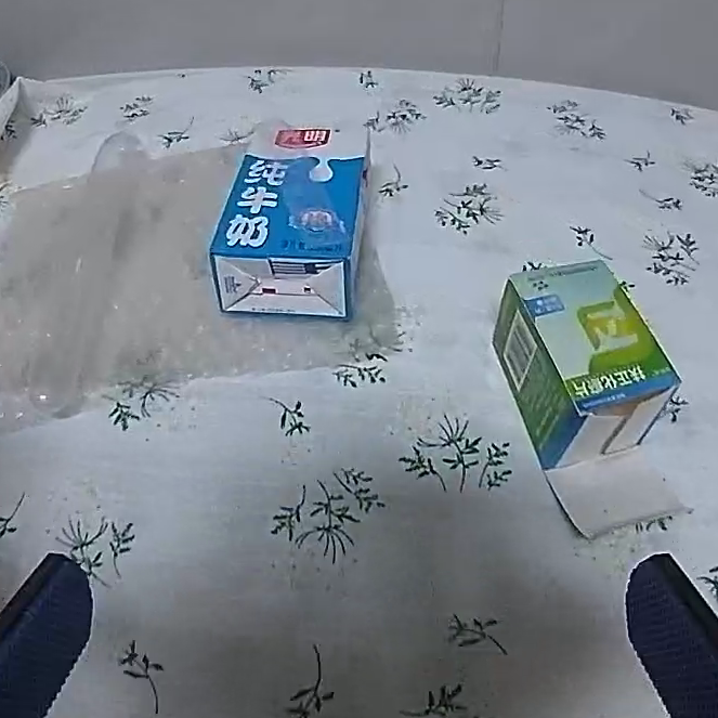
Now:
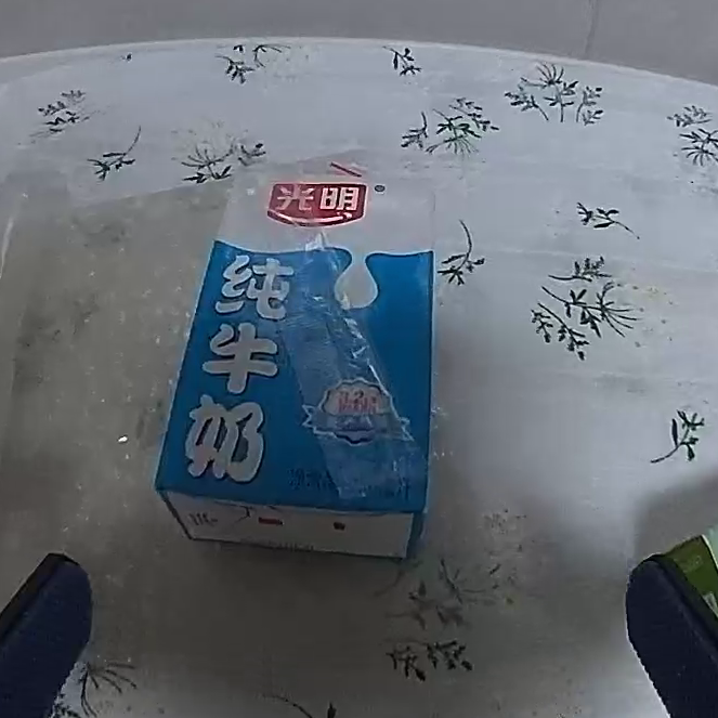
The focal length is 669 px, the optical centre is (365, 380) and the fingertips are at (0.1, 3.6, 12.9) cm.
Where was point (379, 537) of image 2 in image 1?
[329, 300]
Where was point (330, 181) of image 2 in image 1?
[310, 128]
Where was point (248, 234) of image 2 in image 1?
[261, 150]
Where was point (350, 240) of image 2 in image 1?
[319, 153]
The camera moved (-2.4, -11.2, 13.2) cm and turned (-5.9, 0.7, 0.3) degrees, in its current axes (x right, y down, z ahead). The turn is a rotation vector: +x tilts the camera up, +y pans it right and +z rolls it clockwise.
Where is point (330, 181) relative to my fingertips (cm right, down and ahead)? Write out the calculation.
Match in image 1: (310, 128)
Lens distortion: too large to triangulate
Depth ~ 20.1 cm
Right of the camera ~ -1.1 cm
Down from the camera ~ -6.2 cm
From the fingertips = (right, down, depth) - fingertips = (-1.1, -6.2, 20.1) - (0.1, 3.6, 12.9) = (-1.2, -9.8, 7.2) cm
Would the fingertips close on that exact spot? no
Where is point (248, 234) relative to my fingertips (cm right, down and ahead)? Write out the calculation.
Match in image 1: (261, 150)
Lens distortion: too large to triangulate
Depth ~ 19.0 cm
Right of the camera ~ -3.4 cm
Down from the camera ~ -4.3 cm
From the fingertips = (right, down, depth) - fingertips = (-3.4, -4.3, 19.0) - (0.1, 3.6, 12.9) = (-3.5, -7.9, 6.1) cm
Would the fingertips close on that exact spot? no
